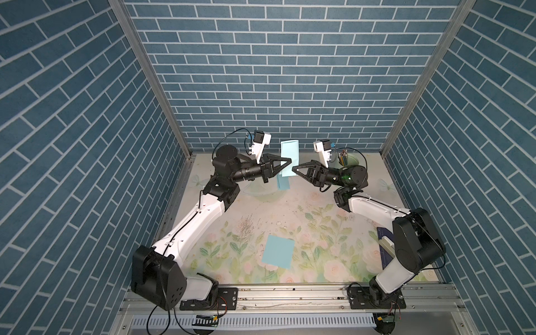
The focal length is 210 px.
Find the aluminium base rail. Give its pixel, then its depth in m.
(448, 298), 0.770 m
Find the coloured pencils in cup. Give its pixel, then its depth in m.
(342, 156), 0.981 m
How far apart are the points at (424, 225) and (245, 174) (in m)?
0.471
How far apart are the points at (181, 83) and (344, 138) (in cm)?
88.8
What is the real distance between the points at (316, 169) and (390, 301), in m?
0.512
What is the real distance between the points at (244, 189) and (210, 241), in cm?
29.6
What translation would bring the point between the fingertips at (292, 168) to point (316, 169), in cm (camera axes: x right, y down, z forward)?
7.7, 0.5, -0.7
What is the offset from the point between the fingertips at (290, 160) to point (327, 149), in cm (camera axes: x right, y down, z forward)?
11.6, -3.5, 0.6
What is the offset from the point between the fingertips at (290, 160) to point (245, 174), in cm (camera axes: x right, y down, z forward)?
-13.4, 4.2, -4.3
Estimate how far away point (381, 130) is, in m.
1.156
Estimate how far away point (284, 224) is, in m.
0.941
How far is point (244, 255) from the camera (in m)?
0.855
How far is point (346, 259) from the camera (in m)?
0.850
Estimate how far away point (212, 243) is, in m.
0.888
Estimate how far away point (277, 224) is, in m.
0.943
